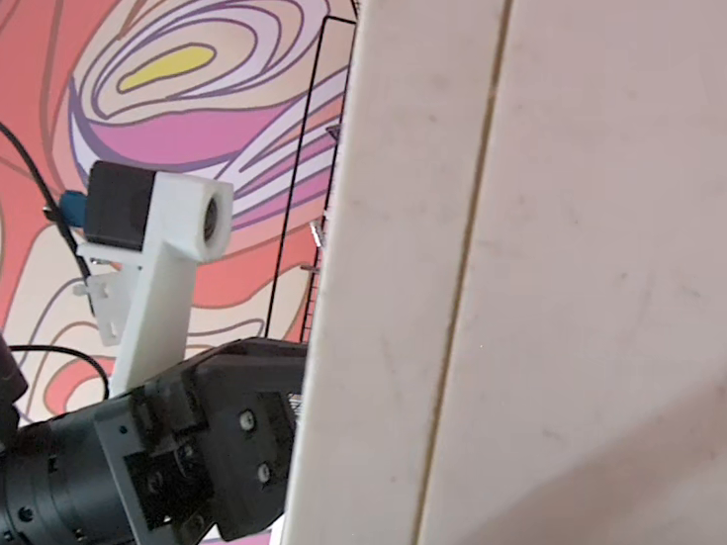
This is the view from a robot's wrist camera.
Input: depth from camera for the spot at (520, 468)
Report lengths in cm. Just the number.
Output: 9.4
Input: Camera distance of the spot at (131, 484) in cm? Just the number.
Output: 27.4
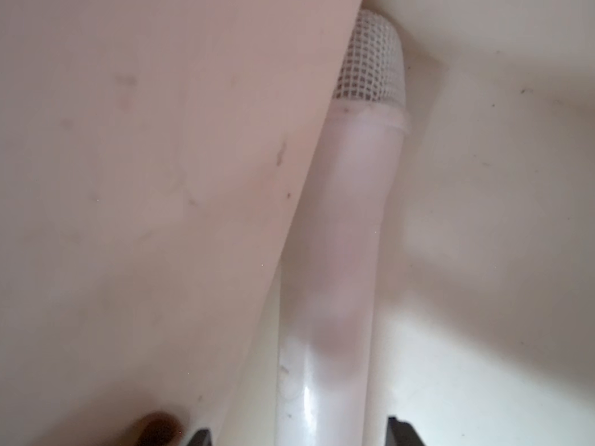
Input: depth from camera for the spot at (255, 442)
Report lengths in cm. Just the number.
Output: 18.8
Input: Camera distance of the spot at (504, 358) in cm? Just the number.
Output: 14.1
